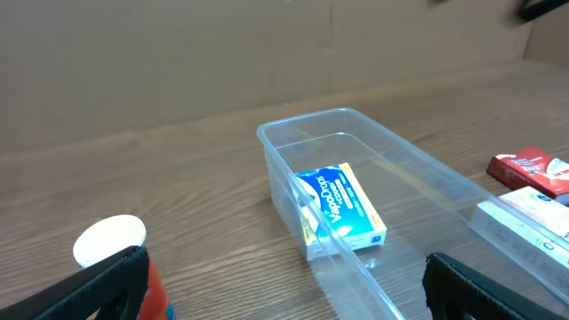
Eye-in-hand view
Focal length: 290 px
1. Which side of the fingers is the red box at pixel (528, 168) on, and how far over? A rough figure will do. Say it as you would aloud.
right thirty-one centimetres
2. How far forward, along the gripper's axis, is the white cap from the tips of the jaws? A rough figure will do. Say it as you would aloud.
five centimetres
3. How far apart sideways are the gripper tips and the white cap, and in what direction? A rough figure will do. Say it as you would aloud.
left nine centimetres
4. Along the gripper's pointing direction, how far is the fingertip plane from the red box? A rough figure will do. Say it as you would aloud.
twenty-five centimetres
